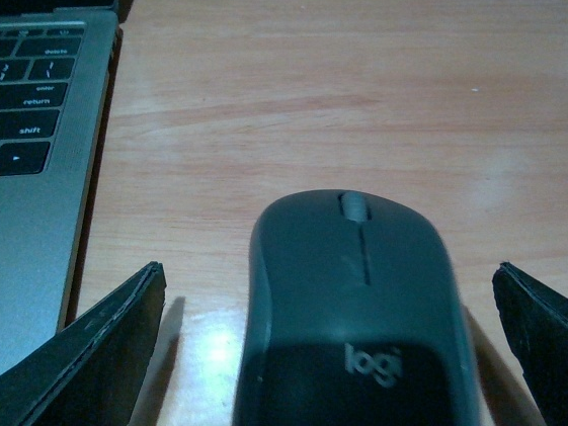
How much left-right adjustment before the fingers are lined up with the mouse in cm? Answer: right: 0.6
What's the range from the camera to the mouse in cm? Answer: 8.1
